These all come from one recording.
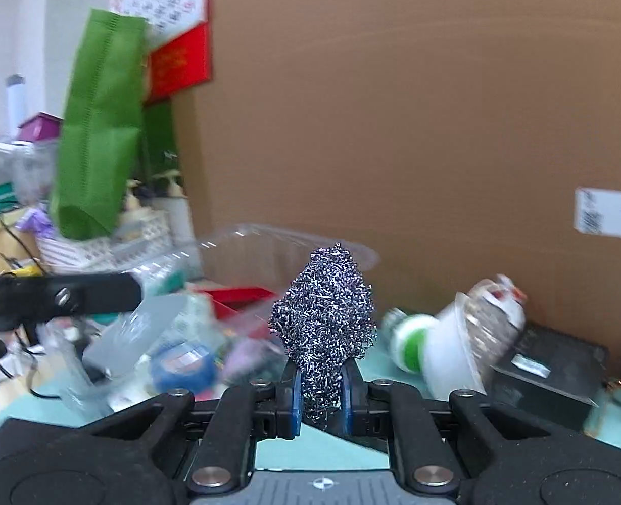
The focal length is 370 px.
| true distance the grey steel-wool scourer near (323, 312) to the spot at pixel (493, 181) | 26.3 centimetres |
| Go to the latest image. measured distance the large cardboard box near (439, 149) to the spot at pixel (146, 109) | 56.1 centimetres |
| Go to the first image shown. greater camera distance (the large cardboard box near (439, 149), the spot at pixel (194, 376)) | The large cardboard box near (439, 149) |
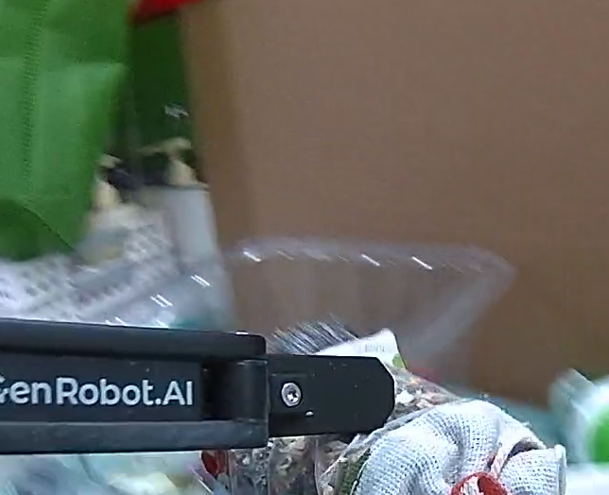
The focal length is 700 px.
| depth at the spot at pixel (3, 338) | 9.1 centimetres |
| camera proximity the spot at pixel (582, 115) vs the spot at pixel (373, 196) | The spot at pixel (582, 115) |
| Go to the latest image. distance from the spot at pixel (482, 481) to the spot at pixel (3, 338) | 8.8 centimetres |
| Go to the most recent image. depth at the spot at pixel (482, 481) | 12.4 centimetres |
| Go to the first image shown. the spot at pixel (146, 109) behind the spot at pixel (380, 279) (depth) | 20.5 centimetres |
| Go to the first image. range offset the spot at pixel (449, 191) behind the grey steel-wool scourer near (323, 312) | 21.1 centimetres |
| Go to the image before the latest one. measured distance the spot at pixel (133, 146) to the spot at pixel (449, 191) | 49.1 centimetres |
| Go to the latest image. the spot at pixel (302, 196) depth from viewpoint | 60.5 centimetres |
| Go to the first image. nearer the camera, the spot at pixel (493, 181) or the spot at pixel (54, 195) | The spot at pixel (493, 181) |
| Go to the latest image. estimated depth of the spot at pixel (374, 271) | 52.1 centimetres |
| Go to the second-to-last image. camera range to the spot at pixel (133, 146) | 56.2 centimetres |
